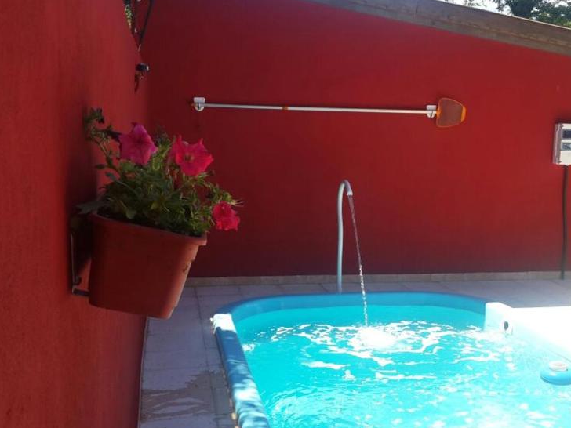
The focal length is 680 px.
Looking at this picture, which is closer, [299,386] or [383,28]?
[299,386]

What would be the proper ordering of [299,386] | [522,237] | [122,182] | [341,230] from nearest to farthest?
[122,182] < [299,386] < [341,230] < [522,237]

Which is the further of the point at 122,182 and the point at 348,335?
the point at 348,335

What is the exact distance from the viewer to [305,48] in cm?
642

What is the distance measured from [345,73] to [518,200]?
2.28m

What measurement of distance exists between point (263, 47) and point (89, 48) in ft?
14.6

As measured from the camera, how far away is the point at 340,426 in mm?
4082

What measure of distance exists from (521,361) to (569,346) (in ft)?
1.34

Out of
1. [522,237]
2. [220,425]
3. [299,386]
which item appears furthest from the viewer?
[522,237]

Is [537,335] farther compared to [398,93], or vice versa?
[398,93]

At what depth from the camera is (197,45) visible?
624cm

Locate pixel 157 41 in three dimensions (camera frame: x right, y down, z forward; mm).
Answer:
(-1159, -1567, 6175)

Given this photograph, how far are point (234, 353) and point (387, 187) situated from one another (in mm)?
2963

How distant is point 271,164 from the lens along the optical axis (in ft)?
21.3

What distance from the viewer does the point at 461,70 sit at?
6711 millimetres

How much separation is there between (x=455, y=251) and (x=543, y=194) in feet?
3.78

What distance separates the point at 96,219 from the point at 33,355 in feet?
1.47

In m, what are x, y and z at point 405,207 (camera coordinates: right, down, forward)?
(1.20, -0.07, 6.77)

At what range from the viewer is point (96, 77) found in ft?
7.19

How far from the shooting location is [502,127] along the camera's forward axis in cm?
687

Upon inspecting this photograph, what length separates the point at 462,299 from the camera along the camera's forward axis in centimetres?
598

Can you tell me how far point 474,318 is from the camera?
584 cm

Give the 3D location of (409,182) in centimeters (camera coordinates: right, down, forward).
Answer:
(124, -32, 675)
